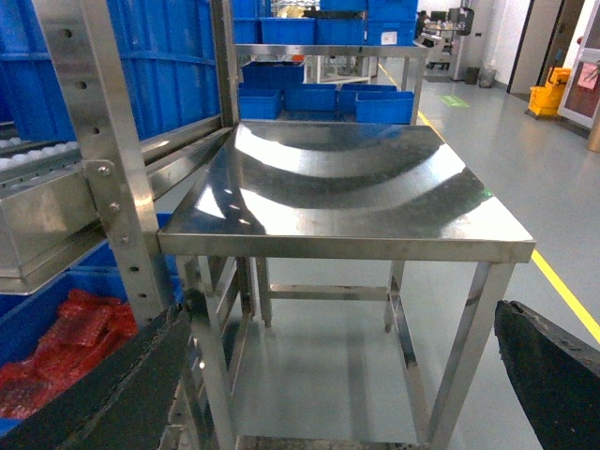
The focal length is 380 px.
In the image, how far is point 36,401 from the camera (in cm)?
71.5

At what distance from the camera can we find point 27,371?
77.2cm

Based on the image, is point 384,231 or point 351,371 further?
point 351,371

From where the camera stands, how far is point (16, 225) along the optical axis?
353 mm

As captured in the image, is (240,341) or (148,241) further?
(240,341)

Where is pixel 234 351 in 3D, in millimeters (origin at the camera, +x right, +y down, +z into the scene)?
(-240, 399, 1280)

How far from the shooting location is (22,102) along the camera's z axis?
30.70 inches

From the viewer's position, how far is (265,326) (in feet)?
4.86

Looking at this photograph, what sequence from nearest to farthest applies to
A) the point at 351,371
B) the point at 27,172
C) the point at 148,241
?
the point at 148,241 → the point at 27,172 → the point at 351,371

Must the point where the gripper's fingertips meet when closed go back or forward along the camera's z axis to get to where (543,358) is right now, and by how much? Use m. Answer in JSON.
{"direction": "back", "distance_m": 0.019}

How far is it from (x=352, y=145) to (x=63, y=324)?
32.50 inches

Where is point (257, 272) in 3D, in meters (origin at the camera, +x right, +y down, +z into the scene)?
(-0.169, 0.136, 1.328)

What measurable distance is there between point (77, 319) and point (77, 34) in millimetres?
765

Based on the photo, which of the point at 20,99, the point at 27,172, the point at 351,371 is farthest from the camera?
the point at 351,371

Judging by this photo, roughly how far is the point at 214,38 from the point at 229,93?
134 mm

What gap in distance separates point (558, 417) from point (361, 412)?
47.41 inches

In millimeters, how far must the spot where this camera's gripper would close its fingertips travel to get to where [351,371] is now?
1285

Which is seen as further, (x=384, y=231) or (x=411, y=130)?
(x=411, y=130)

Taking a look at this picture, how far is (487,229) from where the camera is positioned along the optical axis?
1.820 feet

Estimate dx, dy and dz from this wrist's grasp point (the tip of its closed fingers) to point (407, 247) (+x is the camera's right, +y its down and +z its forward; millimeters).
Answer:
(136, -2, 437)

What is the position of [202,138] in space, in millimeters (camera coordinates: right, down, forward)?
(-237, -221, 871)

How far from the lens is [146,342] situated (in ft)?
0.27

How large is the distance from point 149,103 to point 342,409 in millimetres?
1006

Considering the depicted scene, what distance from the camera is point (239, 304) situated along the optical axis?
1.59 meters

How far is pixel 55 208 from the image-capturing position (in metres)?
0.41

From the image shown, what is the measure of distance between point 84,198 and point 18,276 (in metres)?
0.12

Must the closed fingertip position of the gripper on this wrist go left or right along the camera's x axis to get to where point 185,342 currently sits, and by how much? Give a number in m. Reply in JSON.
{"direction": "left", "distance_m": 0.040}
